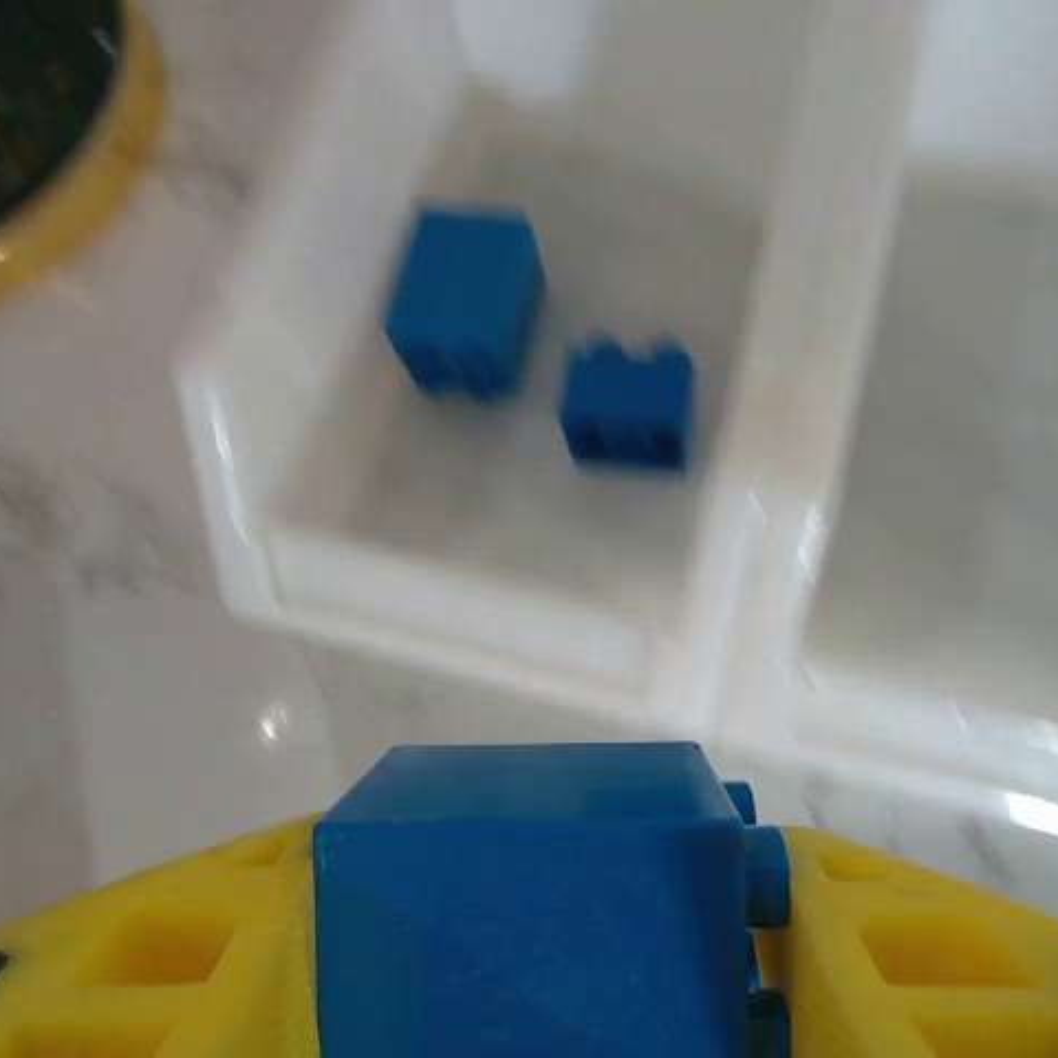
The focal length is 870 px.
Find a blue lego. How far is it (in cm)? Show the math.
Location: (519, 871)
Opposite edges: (316, 901), (746, 901)
Size in the image = 746 − 316 = 430 px
Real size ≈ 3.7 cm
Depth = focal length × real size / size in the image = 870 × 3.7 / 430 = 7.5 cm
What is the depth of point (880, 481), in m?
0.225
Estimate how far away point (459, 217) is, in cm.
23.0
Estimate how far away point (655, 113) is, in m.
0.247
